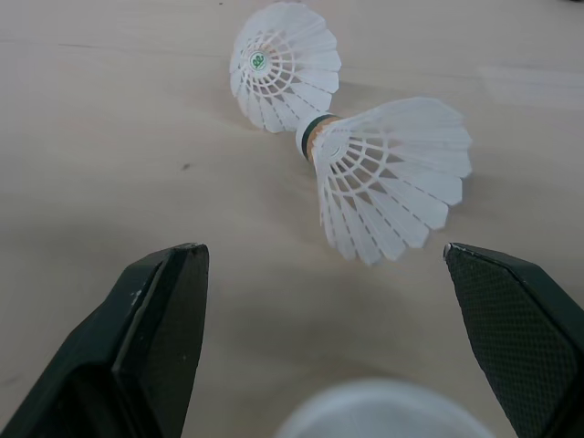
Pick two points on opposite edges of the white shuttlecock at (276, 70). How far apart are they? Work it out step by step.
True size ≈ 6.0 cm
Opposite edges: (235, 95), (333, 36)
Size in the image = √((333 − 235)² + (95 − 36)²) = 114 px
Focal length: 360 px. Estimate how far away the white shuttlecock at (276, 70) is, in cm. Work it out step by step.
Distance from the camera = focal length × true size / size in the image = 360 × 6.0 / 114 = 18.9 cm
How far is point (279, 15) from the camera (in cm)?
18.5
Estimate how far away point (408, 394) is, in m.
0.093
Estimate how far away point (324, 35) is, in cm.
18.2
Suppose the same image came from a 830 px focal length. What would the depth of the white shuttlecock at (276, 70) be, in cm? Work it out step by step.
Distance from the camera = focal length × true size / size in the image = 830 × 6.0 / 114 = 43.7 cm
